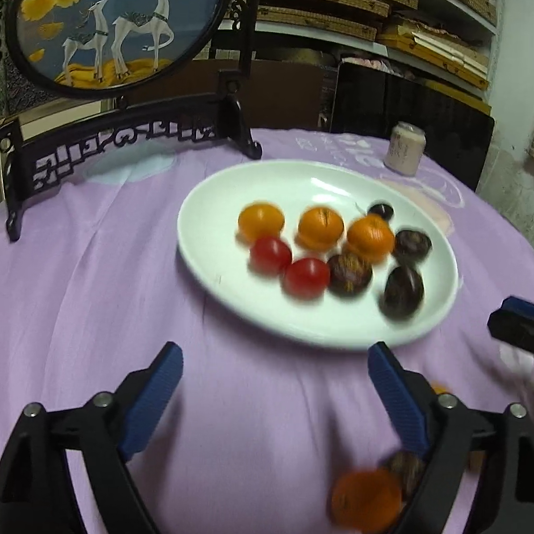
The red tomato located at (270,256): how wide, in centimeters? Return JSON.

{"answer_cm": 3.0}

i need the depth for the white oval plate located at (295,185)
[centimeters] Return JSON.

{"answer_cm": 31.5}

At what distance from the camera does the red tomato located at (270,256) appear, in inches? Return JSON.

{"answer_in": 7.8}

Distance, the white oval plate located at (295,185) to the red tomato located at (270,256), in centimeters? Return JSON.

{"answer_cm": 15.1}

